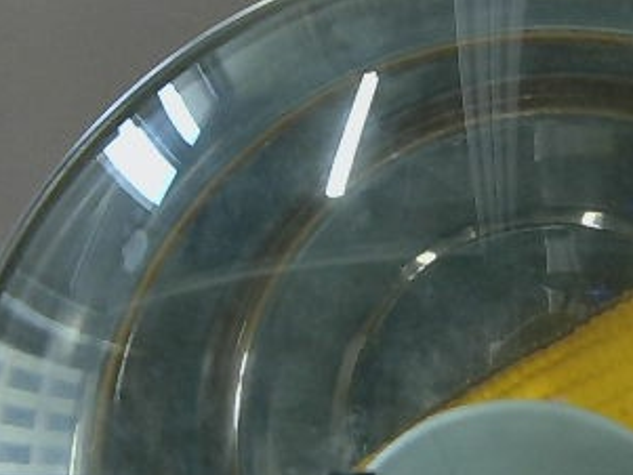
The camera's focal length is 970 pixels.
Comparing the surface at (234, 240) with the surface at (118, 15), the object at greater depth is the surface at (118, 15).
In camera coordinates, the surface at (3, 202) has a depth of 37.7 cm.
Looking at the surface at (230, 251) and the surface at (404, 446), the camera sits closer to the surface at (404, 446).
